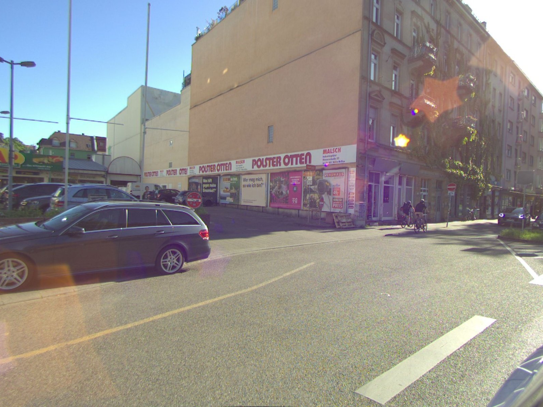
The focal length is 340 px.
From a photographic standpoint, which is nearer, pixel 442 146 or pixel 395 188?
pixel 395 188

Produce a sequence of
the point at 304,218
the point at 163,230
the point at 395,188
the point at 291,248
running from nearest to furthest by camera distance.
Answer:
the point at 163,230 < the point at 291,248 < the point at 304,218 < the point at 395,188

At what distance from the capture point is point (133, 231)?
6.71 metres

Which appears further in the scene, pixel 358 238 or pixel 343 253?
pixel 358 238

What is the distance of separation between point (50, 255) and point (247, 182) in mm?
23013

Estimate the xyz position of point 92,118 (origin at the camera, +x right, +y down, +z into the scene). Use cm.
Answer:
(-586, -267, 1077)

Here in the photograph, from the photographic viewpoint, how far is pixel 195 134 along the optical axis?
3756 centimetres

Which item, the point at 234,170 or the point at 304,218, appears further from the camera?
the point at 234,170

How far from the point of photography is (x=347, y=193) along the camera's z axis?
65.7 feet

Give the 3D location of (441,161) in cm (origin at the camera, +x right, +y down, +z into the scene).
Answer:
(1348, -321, 2742)

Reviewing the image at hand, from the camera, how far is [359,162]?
19.6 m

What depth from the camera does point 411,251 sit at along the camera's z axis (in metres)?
11.0

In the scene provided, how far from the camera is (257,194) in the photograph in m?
27.4

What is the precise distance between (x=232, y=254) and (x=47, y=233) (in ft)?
16.4

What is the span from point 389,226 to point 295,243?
993 cm

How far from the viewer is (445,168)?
90.6 ft

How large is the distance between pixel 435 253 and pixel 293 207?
13945mm

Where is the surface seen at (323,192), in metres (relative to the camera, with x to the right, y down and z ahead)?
(3.30, -0.66, 21.47)

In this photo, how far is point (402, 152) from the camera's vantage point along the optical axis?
76.1 ft

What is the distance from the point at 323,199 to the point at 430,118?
12.9 m

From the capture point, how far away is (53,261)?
5.81 meters

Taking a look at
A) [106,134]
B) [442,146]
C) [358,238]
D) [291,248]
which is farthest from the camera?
[106,134]

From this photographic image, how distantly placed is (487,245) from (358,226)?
7.01 meters
